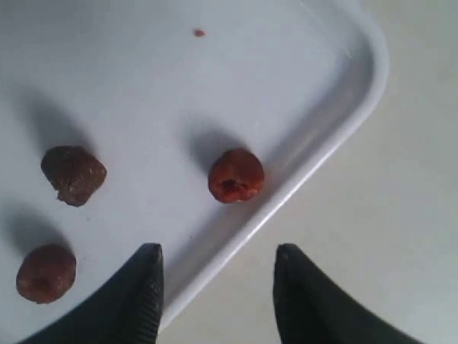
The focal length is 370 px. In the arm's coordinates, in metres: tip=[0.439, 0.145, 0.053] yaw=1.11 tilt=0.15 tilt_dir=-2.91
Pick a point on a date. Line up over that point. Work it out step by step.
Date: pixel (237, 175)
Where the gripper would land: (232, 202)
Gap right in the picture ~ 0.002 m
Gap up in the picture ~ 0.018 m
Picture right, in the arm's axes = (cos(yaw), sin(yaw)) = (cos(1.11), sin(1.11)) = (0.445, 0.896)
Picture up, in the arm's axes = (-sin(yaw), cos(yaw)) = (-0.896, 0.445)
Move = gap right * picture right + gap up * picture up = 0.002 * (0.445, 0.896) + 0.018 * (-0.896, 0.445) = (-0.015, 0.010) m
Target = tip + move = (0.439, 0.145) + (-0.015, 0.010) = (0.424, 0.155) m
Distance to move = sqrt((-0.015)**2 + 0.010**2) = 0.018 m
Lined up to begin with (within 0.02 m)? 0.018 < 0.02, so yes
